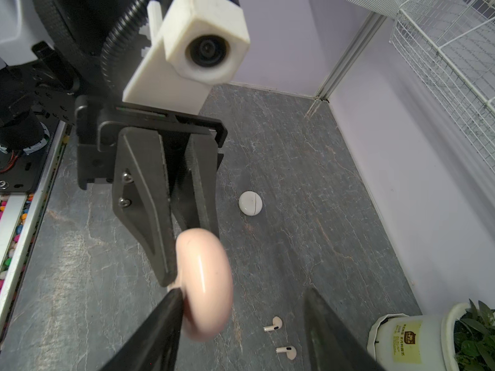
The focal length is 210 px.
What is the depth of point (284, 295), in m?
0.380
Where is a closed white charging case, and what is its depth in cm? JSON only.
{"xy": [250, 203], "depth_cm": 42.8}
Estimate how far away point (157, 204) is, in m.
0.111
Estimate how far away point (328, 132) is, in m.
0.658
